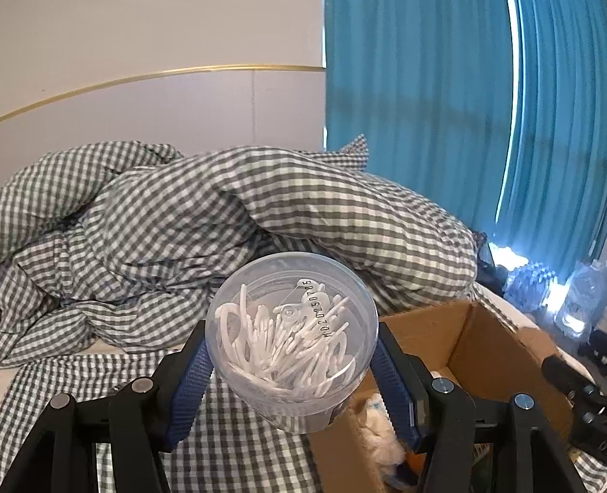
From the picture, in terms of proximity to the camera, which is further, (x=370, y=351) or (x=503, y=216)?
(x=503, y=216)

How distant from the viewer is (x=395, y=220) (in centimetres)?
41.0

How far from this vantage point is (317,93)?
1251 millimetres

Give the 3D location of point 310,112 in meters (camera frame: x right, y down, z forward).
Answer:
(0.037, -0.615, 1.282)

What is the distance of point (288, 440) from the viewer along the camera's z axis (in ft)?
1.16

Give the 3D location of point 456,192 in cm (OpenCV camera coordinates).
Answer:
(105.9, -37.4, 186.8)

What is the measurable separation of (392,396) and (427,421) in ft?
0.06

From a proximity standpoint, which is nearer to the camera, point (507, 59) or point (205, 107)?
point (205, 107)

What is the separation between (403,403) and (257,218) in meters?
0.39

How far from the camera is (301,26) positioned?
3.549ft

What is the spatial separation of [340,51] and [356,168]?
2.415 feet

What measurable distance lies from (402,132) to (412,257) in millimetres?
1373

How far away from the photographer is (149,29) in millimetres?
893

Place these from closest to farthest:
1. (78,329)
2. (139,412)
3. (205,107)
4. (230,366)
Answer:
(139,412) → (230,366) → (78,329) → (205,107)

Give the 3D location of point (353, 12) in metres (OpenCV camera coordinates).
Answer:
(0.259, -1.162, 1.141)

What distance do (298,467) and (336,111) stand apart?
56.04 inches

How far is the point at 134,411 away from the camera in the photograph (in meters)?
0.06

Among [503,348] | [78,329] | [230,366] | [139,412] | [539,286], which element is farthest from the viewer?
[539,286]

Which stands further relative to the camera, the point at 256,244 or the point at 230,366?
the point at 256,244

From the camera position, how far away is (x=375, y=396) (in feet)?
1.21

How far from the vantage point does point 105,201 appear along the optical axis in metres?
0.47

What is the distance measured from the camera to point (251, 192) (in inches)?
16.41

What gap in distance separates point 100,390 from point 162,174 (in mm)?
392
